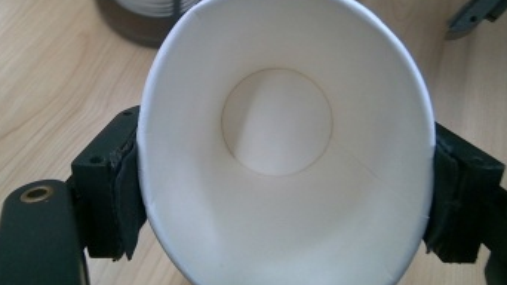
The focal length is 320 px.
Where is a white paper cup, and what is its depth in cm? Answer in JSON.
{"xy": [288, 131], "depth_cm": 12.1}
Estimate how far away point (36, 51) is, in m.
0.226
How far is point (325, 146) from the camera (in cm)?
11.8
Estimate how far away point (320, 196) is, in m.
0.100
